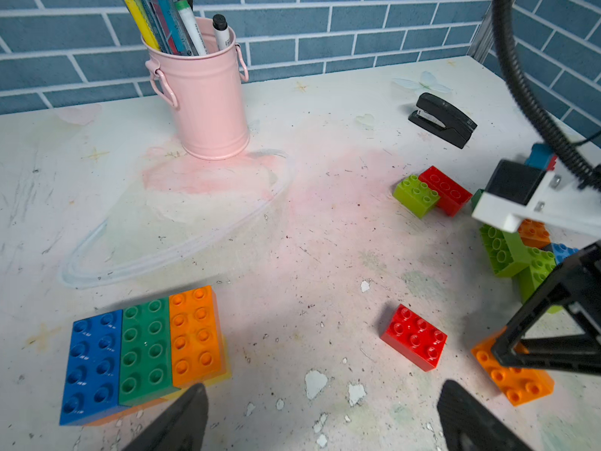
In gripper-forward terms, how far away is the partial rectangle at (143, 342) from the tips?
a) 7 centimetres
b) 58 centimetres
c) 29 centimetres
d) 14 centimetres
a
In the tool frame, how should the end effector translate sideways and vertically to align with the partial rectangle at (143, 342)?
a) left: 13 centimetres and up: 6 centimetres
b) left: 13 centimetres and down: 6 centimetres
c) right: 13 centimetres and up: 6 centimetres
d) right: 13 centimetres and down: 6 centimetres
b
